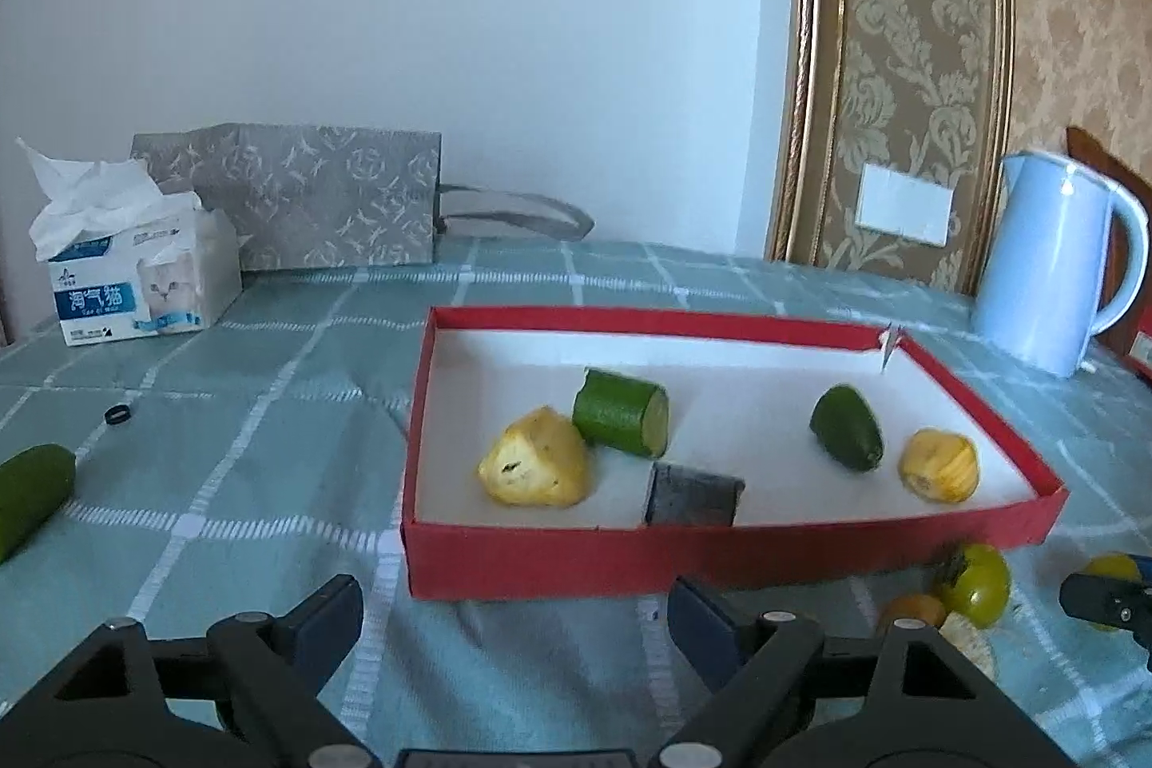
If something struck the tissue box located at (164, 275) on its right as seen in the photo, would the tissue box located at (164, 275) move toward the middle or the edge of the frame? the edge
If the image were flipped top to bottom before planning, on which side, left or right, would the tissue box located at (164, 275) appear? left
